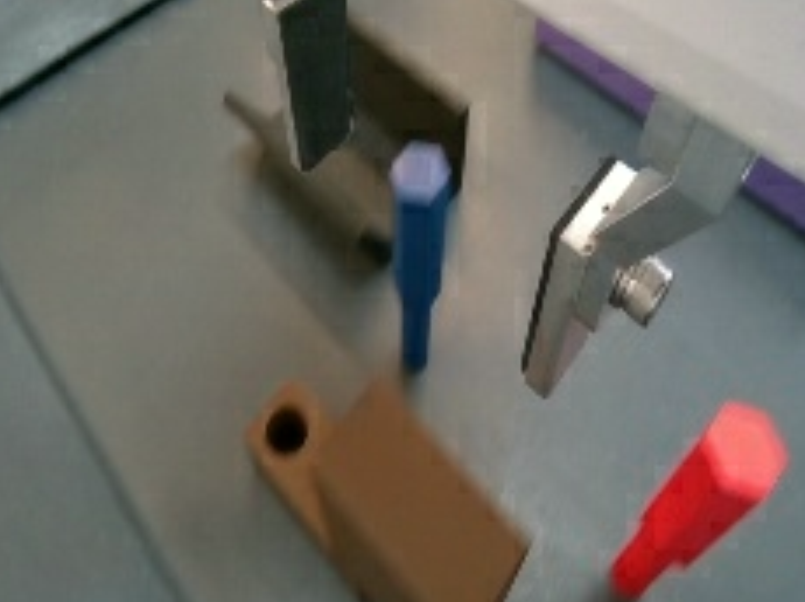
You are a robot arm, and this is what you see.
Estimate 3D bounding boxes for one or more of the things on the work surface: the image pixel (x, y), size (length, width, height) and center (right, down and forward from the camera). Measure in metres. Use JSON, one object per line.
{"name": "red hexagonal peg", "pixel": [740, 460], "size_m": [0.023, 0.020, 0.100], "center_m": [0.102, 0.067, 0.199]}

